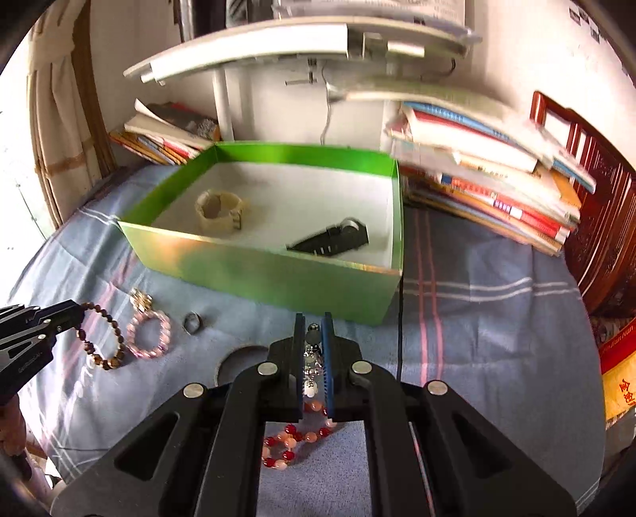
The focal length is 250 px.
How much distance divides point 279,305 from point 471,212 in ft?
0.90

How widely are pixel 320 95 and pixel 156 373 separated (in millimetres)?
539

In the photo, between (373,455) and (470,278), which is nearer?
(373,455)

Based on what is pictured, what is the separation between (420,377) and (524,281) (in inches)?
7.00

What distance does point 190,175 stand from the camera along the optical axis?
29.9cm

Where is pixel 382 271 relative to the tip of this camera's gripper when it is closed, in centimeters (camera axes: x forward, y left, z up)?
(2.2, -4.2, 2.9)

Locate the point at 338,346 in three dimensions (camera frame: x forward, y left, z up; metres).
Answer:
(0.093, -0.010, -0.035)

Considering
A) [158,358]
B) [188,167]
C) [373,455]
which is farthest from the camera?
[188,167]

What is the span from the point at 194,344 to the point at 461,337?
236 millimetres

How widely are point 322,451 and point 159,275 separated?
244mm

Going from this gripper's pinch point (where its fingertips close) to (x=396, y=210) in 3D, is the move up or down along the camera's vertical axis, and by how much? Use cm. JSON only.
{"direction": "up", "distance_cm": 8.2}

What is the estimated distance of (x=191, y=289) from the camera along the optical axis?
0.757ft

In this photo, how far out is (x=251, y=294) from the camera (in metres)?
0.21

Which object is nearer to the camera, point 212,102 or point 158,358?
point 158,358

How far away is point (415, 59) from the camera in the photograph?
296 mm

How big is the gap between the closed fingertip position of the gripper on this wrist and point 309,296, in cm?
6.1

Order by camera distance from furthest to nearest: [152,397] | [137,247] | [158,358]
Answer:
[137,247]
[158,358]
[152,397]

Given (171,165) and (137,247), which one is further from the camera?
(171,165)

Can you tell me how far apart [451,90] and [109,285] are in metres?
0.52

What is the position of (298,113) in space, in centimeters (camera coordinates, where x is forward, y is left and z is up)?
(47.4, 3.6, 32.0)

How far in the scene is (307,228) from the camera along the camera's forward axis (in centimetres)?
29.1

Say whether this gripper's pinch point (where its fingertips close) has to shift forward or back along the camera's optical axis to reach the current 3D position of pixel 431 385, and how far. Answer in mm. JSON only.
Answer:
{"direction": "back", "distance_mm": 64}

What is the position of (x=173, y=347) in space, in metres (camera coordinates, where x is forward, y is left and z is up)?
(0.184, 0.127, -0.080)

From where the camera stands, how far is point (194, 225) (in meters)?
0.29

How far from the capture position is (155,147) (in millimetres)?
422

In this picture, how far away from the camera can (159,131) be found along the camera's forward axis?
0.37 meters

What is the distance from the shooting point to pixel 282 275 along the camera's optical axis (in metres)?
0.18
